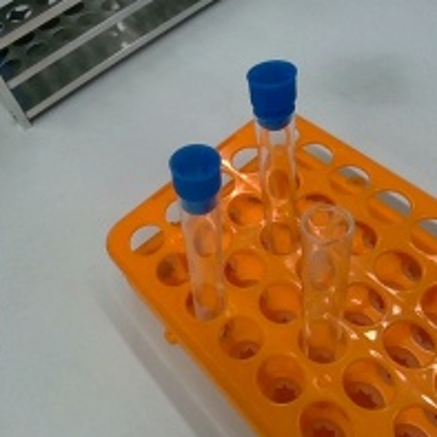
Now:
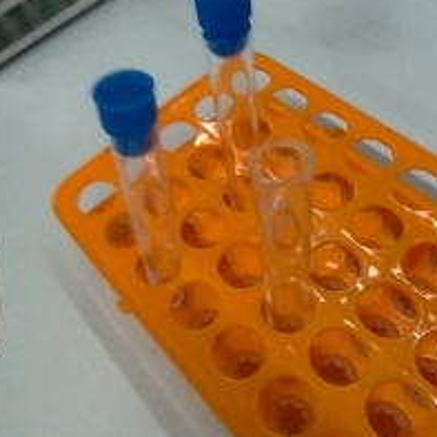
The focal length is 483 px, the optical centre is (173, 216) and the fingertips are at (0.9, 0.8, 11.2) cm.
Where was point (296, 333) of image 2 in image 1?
[331, 364]
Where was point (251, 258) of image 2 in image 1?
[286, 295]
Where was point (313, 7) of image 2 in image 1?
[331, 63]
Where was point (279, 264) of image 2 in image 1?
[316, 303]
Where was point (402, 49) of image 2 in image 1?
[414, 103]
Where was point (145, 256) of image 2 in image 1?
[195, 293]
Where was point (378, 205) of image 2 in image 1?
[398, 250]
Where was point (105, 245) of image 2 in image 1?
[156, 282]
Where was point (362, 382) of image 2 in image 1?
[391, 406]
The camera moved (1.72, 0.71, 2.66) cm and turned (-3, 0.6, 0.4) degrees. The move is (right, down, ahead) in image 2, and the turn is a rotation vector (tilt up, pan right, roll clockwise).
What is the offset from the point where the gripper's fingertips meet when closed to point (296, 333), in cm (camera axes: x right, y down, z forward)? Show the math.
In image 1: (331, 364)
Lens distortion: small
Without the rotation = (331, 364) rotated by (3, -0.6, -0.4) degrees = (324, 335)
Shift in x = 324 - 296 = 28 px
Pixels from centre = 324 - 173 = 151 px
Depth = (focal length * move right - pixels from centre * move ahead) / shift = (483 * 1.72 - 151 * 2.66) / 28 = (830.76 - 401.66) / 28 = 429.1 / 28 = 15.3 cm
Right of the camera = (x - centre x) * depth / focal length = (296 - 173) * 15.3 / 483 = 3.9 cm
Down from the camera = (y - centre y) * depth / focal length = (333 - 216) * 15.3 / 483 = 3.7 cm
From the fingertips = (right, down, depth) - fingertips = (3.9, 3.7, 15.3) - (0.9, 0.8, 11.2) = (3.0, 2.9, 4.1) cm
Is that point where the fingertips would close? no
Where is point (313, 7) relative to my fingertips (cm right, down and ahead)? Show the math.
In image 1: (331, 63)
Lens distortion: small
Without the rotation = (331, 63) rotated by (3, -0.6, -0.4) degrees = (327, 34)
Shift in y = 34 - 7 = 27 px
Pixels from centre = 34 - 216 = -182 px
Depth = (focal length * move down - pixels from centre * move ahead) / shift = (483 * 0.71 - (-182) * 2.66) / 27 = (342.93 - (-484.12)) / 27 = 827.05 / 27 = 30.6 cm
Right of the camera: about 8.9 cm
Down from the camera: about -13.4 cm
From the fingertips = (right, down, depth) - fingertips = (8.9, -13.4, 30.6) - (0.9, 0.8, 11.2) = (8.0, -14.2, 19.4) cm
Is that point where the fingertips would close? no
